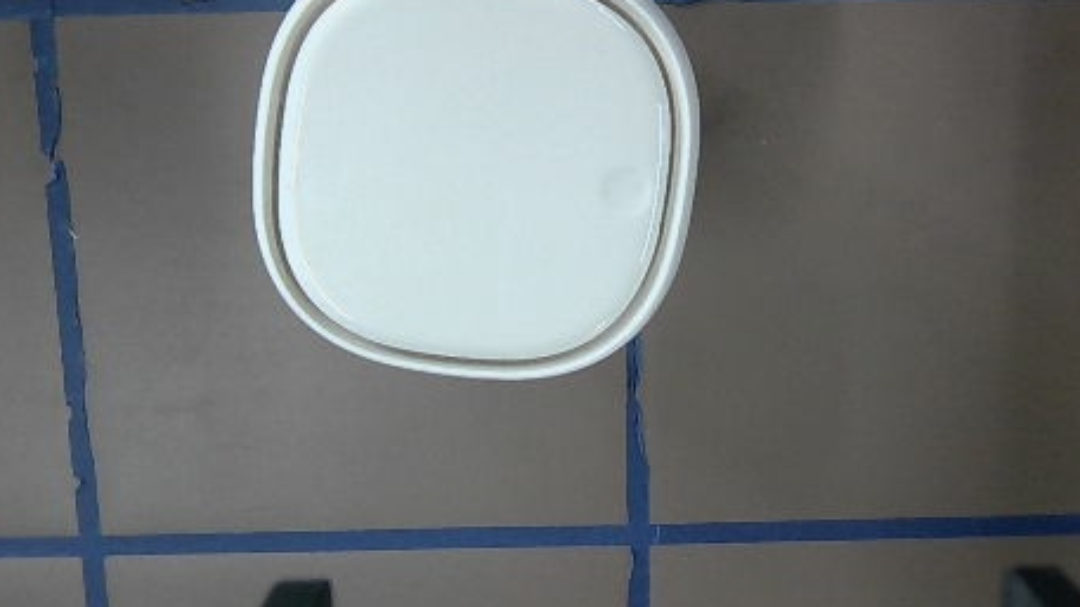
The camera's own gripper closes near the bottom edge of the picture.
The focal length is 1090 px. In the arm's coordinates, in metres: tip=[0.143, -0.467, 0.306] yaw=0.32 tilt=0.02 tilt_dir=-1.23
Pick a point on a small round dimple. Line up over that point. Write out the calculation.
Small round dimple: at (627, 183)
Where the gripper would land: (621, 329)
Error right in the picture ~ 0.002 m
Error up in the picture ~ 0.045 m
Picture right, in the arm's axes = (cos(yaw), sin(yaw)) = (cos(0.32), sin(0.32)) = (0.949, 0.315)
Picture up, in the arm's axes = (-sin(yaw), cos(yaw)) = (-0.315, 0.949)
Move = error right * picture right + error up * picture up = 0.002 * (0.949, 0.315) + 0.045 * (-0.315, 0.949) = (-0.012, 0.043) m
Goal = tip + move = (0.143, -0.467) + (-0.012, 0.043) = (0.131, -0.424) m
Length of the move = sqrt((-0.012)**2 + 0.043**2) = 0.045 m
Lined up before moving (within 0.02 m)? 0.045 >= 0.02, so no
